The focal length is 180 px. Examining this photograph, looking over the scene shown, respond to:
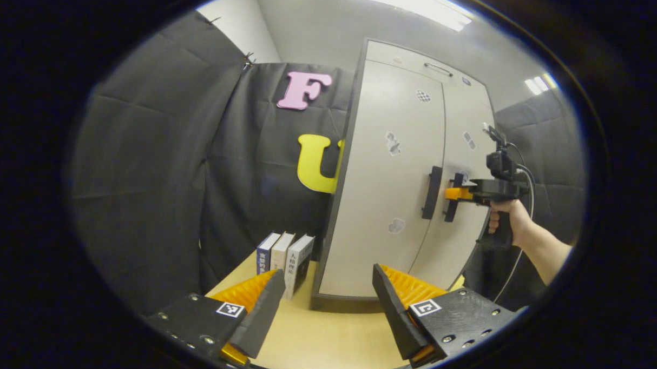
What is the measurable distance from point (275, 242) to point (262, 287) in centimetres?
50.3

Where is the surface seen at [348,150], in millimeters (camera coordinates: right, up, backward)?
(51, 100, -438)

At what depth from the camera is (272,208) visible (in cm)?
93.5

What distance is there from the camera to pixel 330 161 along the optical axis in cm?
94.7

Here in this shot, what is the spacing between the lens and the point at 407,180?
0.441 m

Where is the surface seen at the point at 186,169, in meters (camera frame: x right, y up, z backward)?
(-0.751, 0.092, -0.687)

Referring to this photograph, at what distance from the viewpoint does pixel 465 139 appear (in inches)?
16.81

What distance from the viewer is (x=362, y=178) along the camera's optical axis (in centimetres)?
44.3

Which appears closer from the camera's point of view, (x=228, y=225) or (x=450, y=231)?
(x=450, y=231)

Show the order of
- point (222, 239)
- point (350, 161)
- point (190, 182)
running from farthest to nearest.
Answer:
point (222, 239)
point (190, 182)
point (350, 161)

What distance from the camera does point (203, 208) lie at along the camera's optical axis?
88.9 cm

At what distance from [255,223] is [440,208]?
934 millimetres

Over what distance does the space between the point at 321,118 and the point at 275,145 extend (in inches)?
12.65

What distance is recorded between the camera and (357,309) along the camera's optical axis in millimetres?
546

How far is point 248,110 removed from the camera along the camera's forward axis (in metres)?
0.906

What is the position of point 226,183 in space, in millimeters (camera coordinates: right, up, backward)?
(-602, 4, -896)

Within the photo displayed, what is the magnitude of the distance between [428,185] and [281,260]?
0.540 meters

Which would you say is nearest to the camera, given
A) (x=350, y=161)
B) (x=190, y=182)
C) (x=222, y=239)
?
(x=350, y=161)

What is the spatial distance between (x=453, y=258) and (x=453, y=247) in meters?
0.065

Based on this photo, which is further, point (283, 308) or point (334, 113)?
point (334, 113)

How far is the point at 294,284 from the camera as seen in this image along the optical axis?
56.3 centimetres

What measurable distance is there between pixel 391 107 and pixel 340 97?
656mm

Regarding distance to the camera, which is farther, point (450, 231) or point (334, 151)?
point (334, 151)
